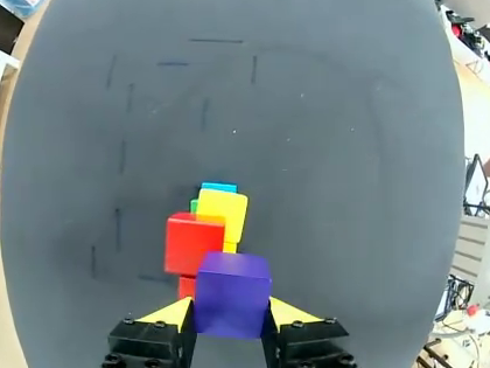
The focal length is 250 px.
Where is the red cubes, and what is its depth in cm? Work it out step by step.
Pixel: (195, 243)
Opposite edges: (190, 279), (196, 215)
Size in the image = √((196 - 190)² + (279 - 215)²) = 64 px
Actual size ≈ 3.5 cm
Depth = focal length × actual size / size in the image = 250 × 3.5 / 64 = 13.7 cm
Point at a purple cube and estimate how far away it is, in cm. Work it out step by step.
Pixel: (231, 290)
Opposite edges: (194, 291), (269, 299)
Size in the image = √((269 - 194)² + (299 - 291)²) = 75 px
Actual size ≈ 3.1 cm
Depth = focal length × actual size / size in the image = 250 × 3.1 / 75 = 10.3 cm
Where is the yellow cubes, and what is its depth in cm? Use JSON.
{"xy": [225, 212], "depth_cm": 15.4}
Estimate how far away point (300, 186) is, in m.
0.240
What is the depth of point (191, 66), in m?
0.230
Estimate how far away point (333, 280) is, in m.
0.249
